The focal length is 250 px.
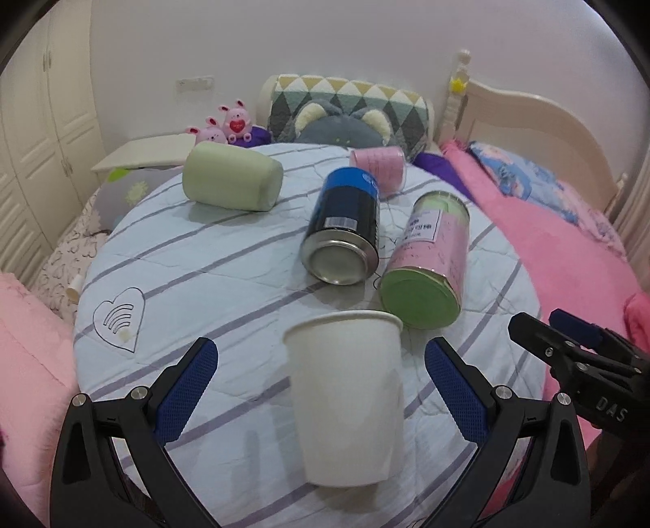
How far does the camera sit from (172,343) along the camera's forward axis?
0.535 feet

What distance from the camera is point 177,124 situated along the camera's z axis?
1.117m

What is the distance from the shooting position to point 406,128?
863 mm

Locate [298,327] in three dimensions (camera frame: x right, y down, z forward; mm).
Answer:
(-11, 32, 128)

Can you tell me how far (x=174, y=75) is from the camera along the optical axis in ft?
2.896

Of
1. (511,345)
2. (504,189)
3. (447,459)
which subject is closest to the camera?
(447,459)

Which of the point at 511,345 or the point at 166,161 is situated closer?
the point at 511,345

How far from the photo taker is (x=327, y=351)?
117 mm

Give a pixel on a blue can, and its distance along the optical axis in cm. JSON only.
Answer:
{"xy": [345, 231], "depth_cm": 18.1}

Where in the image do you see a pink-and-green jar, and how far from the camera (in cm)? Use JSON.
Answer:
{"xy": [430, 260], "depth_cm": 15.9}

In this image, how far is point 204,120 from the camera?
1.110 metres

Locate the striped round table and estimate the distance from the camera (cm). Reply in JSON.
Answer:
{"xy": [211, 260], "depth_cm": 22.5}

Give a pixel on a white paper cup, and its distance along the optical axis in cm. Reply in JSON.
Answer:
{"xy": [347, 400], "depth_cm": 10.5}

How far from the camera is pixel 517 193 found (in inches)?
29.00

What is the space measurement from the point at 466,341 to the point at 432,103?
1177 millimetres

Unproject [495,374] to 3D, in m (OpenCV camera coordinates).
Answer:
(0.149, 0.091, 0.160)

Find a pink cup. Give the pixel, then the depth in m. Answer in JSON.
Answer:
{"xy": [380, 166], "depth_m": 0.299}

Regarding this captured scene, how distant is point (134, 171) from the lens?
881mm

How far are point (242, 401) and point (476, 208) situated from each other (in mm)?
410

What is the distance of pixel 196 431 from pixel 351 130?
0.911 metres

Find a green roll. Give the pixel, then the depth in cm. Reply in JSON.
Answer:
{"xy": [231, 182], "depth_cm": 24.4}

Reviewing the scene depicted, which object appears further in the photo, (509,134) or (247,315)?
(509,134)

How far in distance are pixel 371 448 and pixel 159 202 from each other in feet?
1.159
